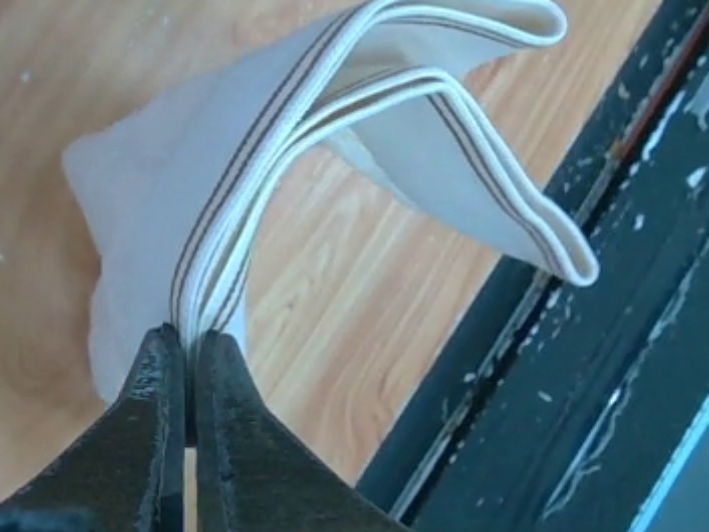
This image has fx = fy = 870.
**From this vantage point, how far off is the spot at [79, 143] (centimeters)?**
Approx. 32.1cm

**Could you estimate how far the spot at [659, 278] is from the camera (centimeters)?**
Approx. 49.8cm

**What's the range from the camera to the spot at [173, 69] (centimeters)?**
Approx. 36.9cm

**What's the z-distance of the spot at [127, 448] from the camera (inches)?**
Approx. 3.6in

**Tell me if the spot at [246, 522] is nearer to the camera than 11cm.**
Yes

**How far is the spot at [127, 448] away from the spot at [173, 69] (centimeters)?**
Approx. 30.3cm

